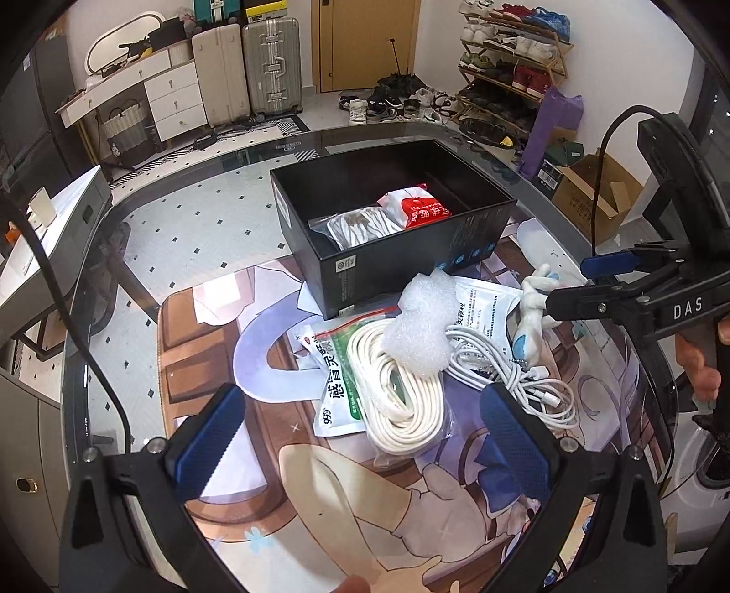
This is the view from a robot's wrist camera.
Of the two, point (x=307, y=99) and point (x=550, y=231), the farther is point (x=307, y=99).
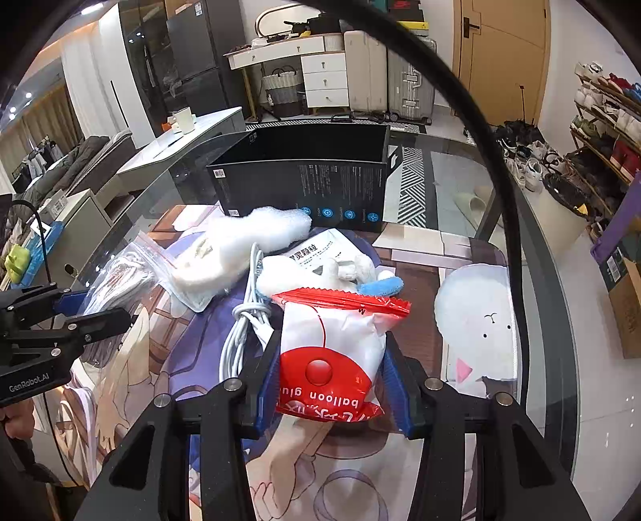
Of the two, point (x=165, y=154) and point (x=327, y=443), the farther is point (x=165, y=154).
